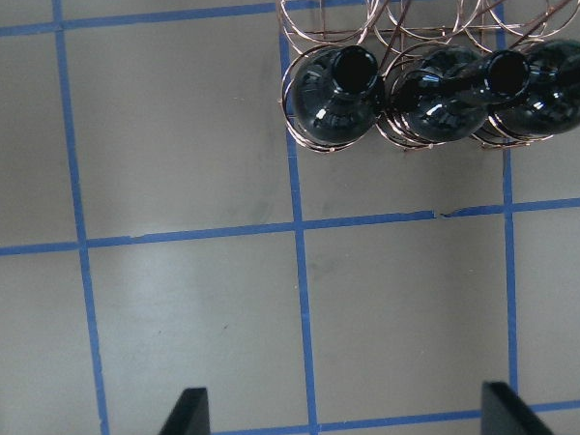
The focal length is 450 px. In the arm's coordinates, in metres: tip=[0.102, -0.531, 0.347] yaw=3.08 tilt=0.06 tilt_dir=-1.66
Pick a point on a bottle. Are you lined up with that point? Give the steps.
Bottle: at (337, 96)
Spot straight below the gripper: (320, 269)
Gap right in the image ≈ 0.006 m
Gap up in the image ≈ 0.131 m
Image right, in the arm's axes = (cos(yaw), sin(yaw)) = (cos(3.08), sin(3.08)) = (-0.998, 0.062)
Image up, in the arm's axes = (-sin(yaw), cos(yaw)) = (-0.062, -0.998)
Move = gap right × image right + gap up × image up = 0.006 × (-0.998, 0.062) + 0.131 × (-0.062, -0.998) = (-0.014, -0.130) m
Goal = tip + move = (0.102, -0.531) + (-0.014, -0.130) = (0.088, -0.661) m
Length of the move = √((-0.014)² + (-0.130)²) = 0.131 m
Lined up (within 0.02 m)? 0.131 ≥ 0.02, so no
